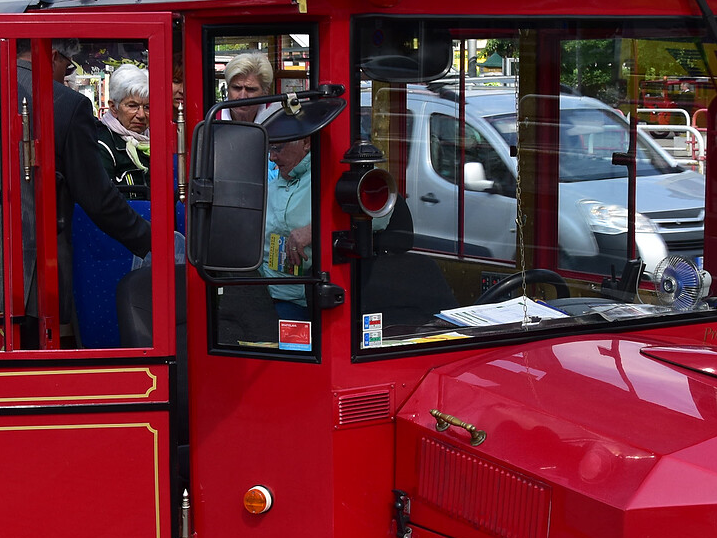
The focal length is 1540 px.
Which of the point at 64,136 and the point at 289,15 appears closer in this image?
the point at 289,15

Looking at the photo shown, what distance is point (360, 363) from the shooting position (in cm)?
405

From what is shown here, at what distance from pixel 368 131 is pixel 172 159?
24.9 inches

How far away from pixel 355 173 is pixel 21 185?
1.28 meters

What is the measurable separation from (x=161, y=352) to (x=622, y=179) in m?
1.42

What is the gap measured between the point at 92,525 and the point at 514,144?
162cm

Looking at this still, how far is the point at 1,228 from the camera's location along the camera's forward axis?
4679mm

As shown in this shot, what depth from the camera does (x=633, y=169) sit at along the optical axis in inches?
181

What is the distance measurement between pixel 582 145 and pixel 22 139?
166 centimetres

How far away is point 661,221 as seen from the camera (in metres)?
4.66

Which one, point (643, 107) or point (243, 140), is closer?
point (243, 140)

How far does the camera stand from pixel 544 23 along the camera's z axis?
14.1 feet

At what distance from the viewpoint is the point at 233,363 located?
427 centimetres

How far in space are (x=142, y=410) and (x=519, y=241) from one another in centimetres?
116

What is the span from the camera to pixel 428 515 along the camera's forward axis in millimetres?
4042

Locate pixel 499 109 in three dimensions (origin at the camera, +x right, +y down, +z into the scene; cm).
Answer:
(39, -45, 444)

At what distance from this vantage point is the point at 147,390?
14.2 ft

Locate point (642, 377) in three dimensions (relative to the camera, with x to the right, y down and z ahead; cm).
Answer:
(72, 28, 405)

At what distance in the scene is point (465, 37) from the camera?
4.20m

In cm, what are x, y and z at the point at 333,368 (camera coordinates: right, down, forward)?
(-7, 26, 402)

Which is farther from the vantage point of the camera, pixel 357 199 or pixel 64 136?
pixel 64 136
